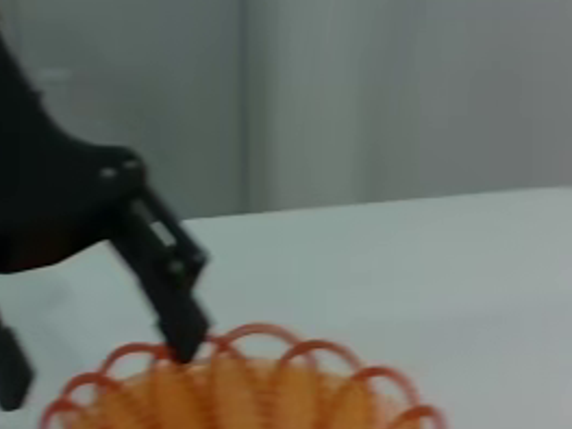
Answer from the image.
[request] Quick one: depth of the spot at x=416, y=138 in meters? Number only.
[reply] 1.21
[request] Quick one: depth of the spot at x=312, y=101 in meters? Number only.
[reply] 1.45
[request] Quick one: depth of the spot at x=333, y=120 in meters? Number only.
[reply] 1.40
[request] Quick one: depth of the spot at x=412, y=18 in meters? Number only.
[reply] 1.19
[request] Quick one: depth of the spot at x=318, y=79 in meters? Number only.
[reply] 1.43
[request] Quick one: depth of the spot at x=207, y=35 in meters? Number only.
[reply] 1.68
